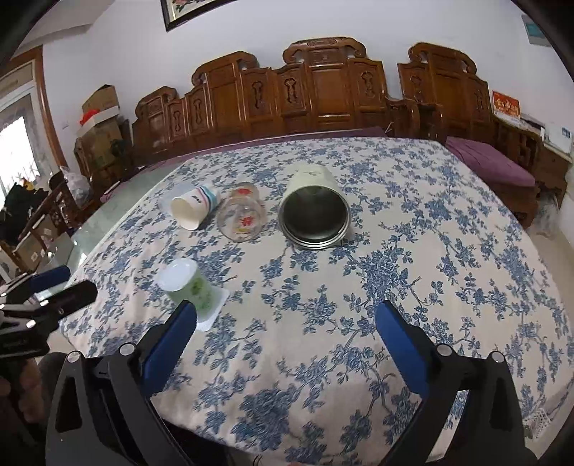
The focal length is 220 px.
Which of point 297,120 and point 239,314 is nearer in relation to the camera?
point 239,314

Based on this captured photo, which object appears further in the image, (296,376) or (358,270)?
(358,270)

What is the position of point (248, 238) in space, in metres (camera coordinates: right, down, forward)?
(-0.059, -0.005, 0.341)

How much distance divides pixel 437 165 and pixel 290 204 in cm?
44.8

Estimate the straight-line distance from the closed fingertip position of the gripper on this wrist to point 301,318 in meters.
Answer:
0.10

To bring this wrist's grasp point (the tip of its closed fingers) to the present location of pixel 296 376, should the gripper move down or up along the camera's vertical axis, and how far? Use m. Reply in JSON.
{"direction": "down", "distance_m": 0.085}

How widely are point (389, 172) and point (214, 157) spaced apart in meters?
0.63

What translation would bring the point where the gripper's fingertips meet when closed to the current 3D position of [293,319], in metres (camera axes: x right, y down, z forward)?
(0.007, 0.045, 0.093)

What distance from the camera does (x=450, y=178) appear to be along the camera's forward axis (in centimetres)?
39.1

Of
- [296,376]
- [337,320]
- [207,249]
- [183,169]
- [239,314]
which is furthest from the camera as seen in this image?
[183,169]

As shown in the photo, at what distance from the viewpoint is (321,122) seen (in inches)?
47.67

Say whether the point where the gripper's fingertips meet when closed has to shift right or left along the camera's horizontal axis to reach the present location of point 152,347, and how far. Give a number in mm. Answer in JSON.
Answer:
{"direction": "left", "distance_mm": 54}

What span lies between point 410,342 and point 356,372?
12.1cm

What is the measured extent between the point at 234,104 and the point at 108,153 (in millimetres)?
1247

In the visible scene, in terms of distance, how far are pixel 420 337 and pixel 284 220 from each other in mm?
228

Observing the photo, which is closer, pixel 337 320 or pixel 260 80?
pixel 337 320

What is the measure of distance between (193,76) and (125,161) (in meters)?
0.98

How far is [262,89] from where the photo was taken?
1.20m

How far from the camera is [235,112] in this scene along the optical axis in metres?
1.31

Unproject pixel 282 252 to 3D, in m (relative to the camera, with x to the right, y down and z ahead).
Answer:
(-0.005, 0.015, 0.304)

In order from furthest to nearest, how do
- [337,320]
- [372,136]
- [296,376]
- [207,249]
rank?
[372,136]
[207,249]
[337,320]
[296,376]

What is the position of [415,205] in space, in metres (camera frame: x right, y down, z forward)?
(0.226, -0.063, 0.334)

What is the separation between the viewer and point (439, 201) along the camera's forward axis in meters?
0.33

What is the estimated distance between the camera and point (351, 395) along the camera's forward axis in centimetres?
15.0

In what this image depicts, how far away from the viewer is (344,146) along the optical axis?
614mm

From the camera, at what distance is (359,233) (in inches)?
12.01

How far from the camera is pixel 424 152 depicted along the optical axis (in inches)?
20.58
